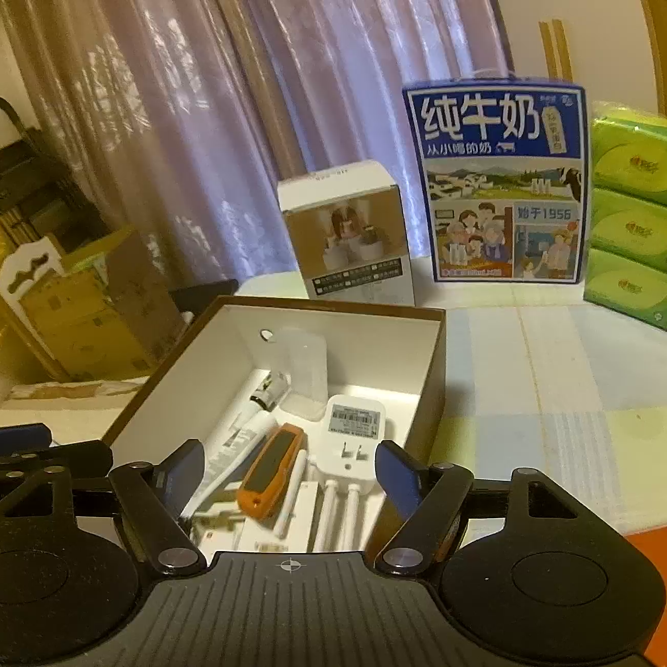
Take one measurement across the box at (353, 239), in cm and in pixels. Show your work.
Real span ~ 13.0 cm
Edge pixels: (295, 252), (406, 229)
Span in pixels = sqrt((406 - 295)**2 + (252 - 229)**2) = 113 px
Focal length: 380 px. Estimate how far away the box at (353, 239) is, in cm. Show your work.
Depth = focal length * real span / span in pixels = 380 * 13.0 / 113 = 43.7 cm
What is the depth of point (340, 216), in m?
0.40
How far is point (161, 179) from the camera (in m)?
1.43
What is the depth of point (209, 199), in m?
1.47
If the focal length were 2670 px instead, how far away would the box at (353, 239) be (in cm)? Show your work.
Depth = focal length * real span / span in pixels = 2670 * 13.0 / 113 = 307.2 cm
